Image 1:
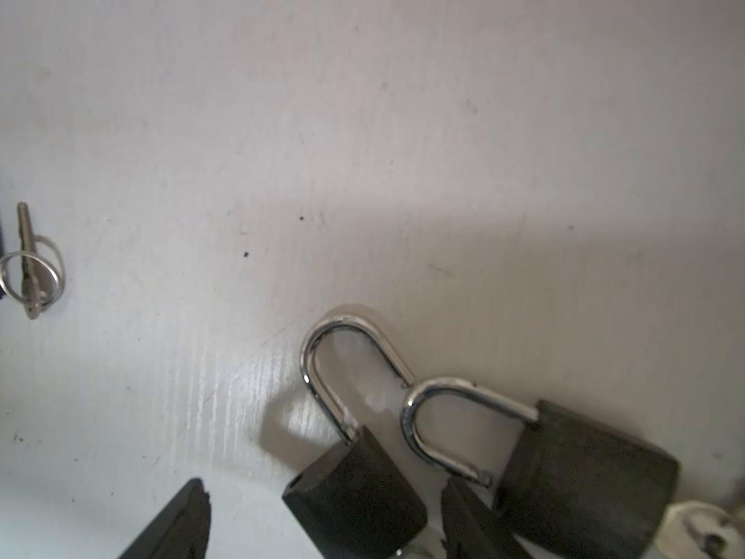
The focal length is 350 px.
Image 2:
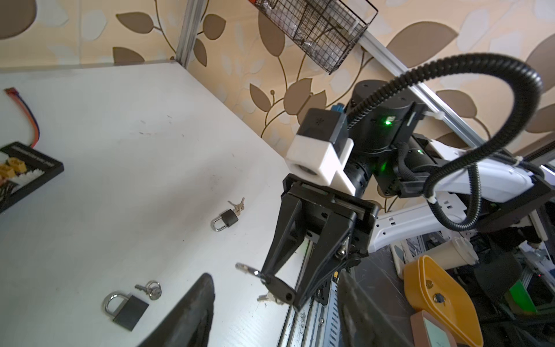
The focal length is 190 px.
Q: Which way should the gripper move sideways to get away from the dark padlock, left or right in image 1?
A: left
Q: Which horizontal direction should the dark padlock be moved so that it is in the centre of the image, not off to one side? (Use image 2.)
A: right
